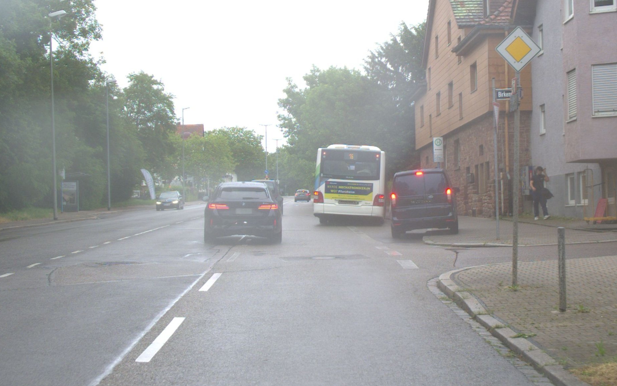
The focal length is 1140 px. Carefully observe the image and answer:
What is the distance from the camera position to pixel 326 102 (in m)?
70.7

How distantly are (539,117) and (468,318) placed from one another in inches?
1175

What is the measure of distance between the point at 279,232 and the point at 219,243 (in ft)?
4.80

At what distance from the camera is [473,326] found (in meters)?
11.5

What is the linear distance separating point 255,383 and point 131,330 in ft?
10.5

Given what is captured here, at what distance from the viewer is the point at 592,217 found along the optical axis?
34583 mm

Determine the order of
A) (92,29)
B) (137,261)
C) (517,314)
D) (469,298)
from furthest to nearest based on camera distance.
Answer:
(92,29) → (137,261) → (469,298) → (517,314)

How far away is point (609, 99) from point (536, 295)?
17682mm

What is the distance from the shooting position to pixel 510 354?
10000mm

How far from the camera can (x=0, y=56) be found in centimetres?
4101

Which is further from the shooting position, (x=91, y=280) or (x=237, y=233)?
(x=237, y=233)

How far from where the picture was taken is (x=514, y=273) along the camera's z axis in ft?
54.3

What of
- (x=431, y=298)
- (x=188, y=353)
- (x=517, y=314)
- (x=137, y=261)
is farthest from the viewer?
(x=137, y=261)

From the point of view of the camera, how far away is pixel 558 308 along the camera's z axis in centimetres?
1254

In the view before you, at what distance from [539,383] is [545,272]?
26.2 ft

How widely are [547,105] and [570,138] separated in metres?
3.48

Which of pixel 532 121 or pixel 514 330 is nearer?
pixel 514 330

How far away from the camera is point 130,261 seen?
2024cm

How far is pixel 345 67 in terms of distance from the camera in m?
70.1

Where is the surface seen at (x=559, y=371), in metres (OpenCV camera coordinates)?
(1.92, 1.36, 8.72)

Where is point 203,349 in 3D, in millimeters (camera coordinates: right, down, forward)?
(-935, 1383, 10141)

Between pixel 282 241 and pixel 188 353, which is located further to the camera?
pixel 282 241

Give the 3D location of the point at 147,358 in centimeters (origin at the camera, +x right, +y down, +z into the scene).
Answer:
(-135, 138, 949)
